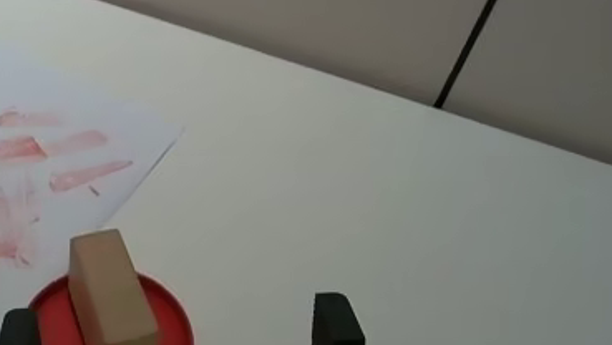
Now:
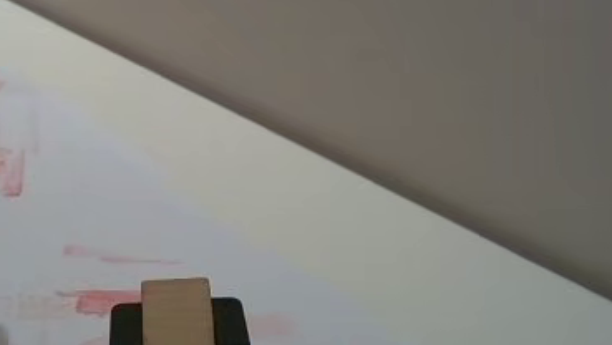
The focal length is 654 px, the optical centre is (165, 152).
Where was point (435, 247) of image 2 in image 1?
[194, 54]
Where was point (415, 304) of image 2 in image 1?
[174, 93]
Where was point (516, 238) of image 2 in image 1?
[262, 39]
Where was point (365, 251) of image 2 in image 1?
[133, 61]
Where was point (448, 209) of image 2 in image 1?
[207, 26]
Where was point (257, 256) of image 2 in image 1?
[37, 74]
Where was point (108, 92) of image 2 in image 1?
out of view
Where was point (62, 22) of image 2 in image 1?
out of view
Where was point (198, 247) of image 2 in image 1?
out of view
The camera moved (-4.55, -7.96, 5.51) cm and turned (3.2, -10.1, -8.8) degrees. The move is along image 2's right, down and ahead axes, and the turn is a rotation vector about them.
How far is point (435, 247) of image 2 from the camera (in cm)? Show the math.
In image 1: (194, 54)
Lens distortion: small
Corrected for the turn = (194, 54) rotated by (-3.2, 10.1, 8.8) degrees = (323, 104)
Parallax in y = 104 - 247 = -143 px
Pixels from centre = 104 - 152 = -48 px
Depth = (focal length × move down - pixels from centre × move ahead) / parallax = (654 × (-7.96) - (-48) × 5.51) / (-143) = (-5205.84 - (-264.48)) / (-143) = -4941.36 / (-143) = 34.6 cm
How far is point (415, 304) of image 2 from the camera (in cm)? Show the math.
In image 1: (174, 93)
Lens distortion: small
Corrected for the turn = (174, 93) rotated by (-3.2, 10.1, 8.8) degrees = (296, 140)
Parallax in y = 140 - 304 = -164 px
Pixels from centre = 140 - 152 = -12 px
Depth = (focal length × move down - pixels from centre × move ahead) / parallax = (654 × (-7.96) - (-12) × 5.51) / (-164) = (-5205.84 - (-66.12)) / (-164) = -5139.72 / (-164) = 31.3 cm
